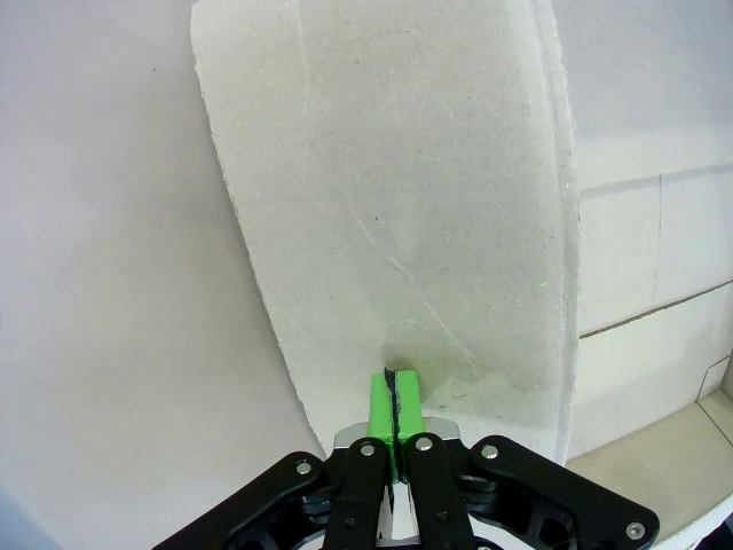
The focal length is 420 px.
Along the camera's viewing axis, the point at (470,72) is 0.11 meters out.
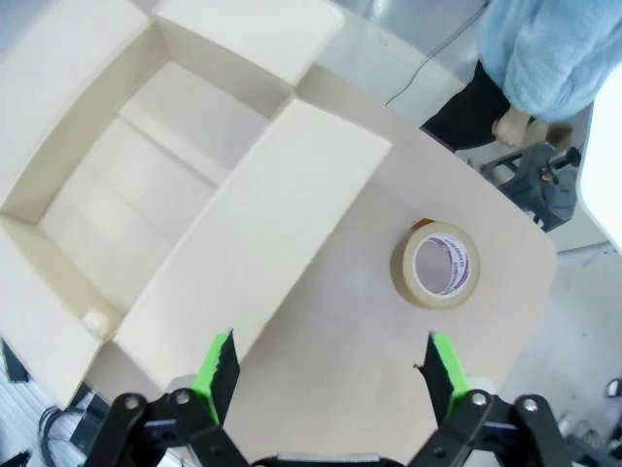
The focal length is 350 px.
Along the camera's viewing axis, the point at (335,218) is 0.32 meters out.
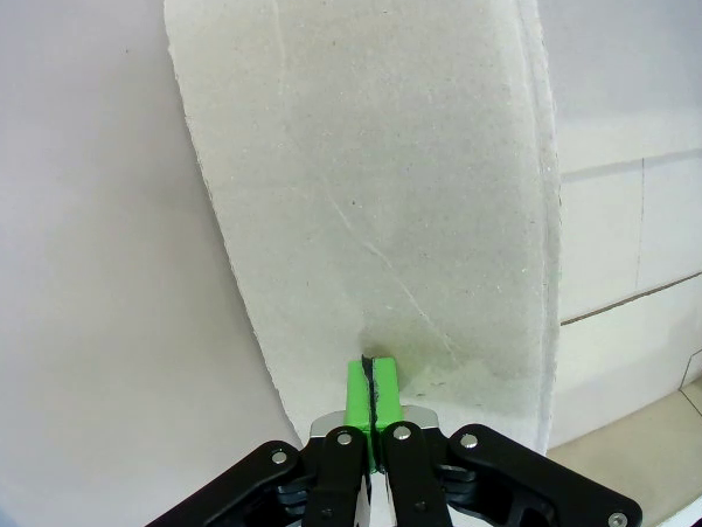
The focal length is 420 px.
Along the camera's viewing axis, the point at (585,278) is 0.22 meters out.
